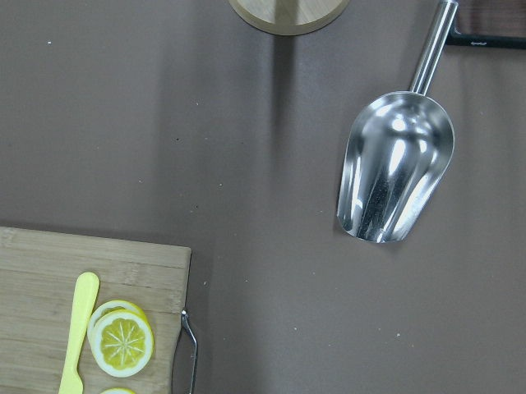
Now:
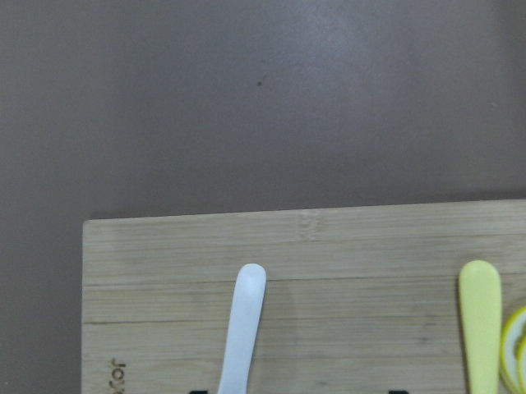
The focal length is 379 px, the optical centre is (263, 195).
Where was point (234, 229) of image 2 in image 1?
out of view
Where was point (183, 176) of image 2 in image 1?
out of view
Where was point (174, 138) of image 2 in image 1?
out of view
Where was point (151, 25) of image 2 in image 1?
out of view
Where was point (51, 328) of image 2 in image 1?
out of view
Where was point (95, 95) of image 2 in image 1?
out of view
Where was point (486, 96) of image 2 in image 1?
[162, 165]
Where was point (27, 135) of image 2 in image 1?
out of view
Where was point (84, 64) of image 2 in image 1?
out of view
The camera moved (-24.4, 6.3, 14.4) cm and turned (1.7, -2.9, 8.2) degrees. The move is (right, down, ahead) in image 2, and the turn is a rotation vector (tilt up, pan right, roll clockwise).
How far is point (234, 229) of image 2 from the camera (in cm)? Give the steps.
Same point in image 1: out of view, so can't triangulate
Depth ~ 24.1 cm
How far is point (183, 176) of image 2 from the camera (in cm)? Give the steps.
Same point in image 1: out of view, so can't triangulate
Depth ~ 27.4 cm
